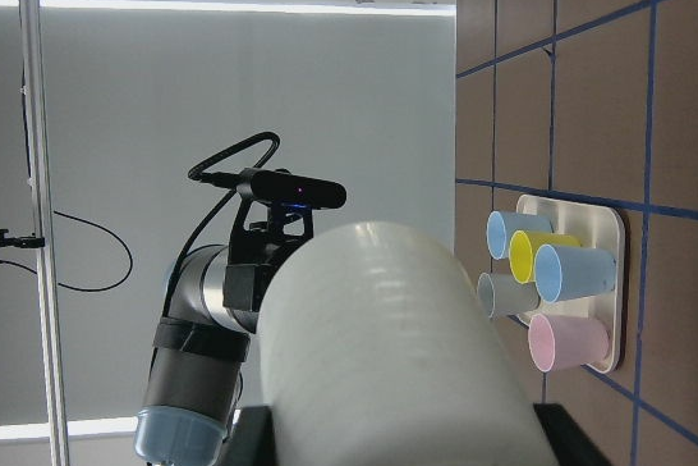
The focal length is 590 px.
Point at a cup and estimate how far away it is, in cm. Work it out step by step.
Position in the image: (564, 342)
Edge pixels: (528, 343), (609, 343)
Span in the image = 609 − 528 = 81 px
Real span ≈ 10.6 cm
Distance = focal length × real span / span in the image = 590 × 10.6 / 81 = 77.2 cm
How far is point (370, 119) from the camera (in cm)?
235.3
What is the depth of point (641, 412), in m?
0.72
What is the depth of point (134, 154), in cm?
224.0
